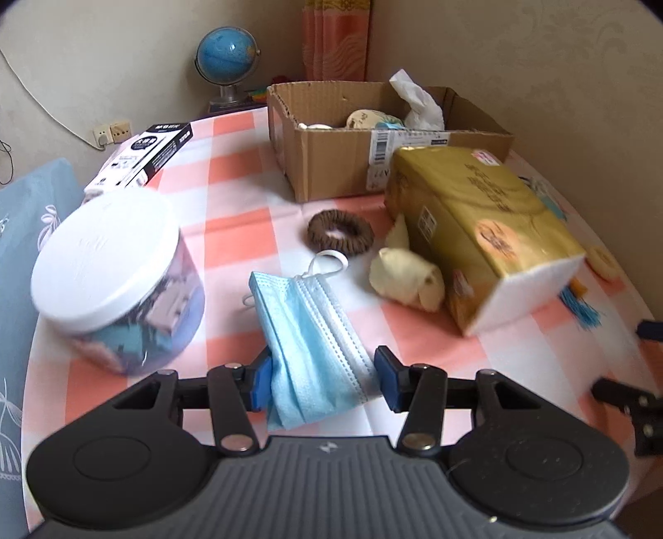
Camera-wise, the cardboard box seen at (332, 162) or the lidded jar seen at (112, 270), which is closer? The lidded jar.
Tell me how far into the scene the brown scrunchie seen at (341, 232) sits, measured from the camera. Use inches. 8.9 in.
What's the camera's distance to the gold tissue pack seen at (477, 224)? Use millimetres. 156 mm.
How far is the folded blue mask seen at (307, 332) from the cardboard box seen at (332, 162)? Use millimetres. 142 mm.
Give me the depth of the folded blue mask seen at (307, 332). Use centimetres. 13.9 cm.
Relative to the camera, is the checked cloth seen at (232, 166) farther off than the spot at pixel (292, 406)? Yes.
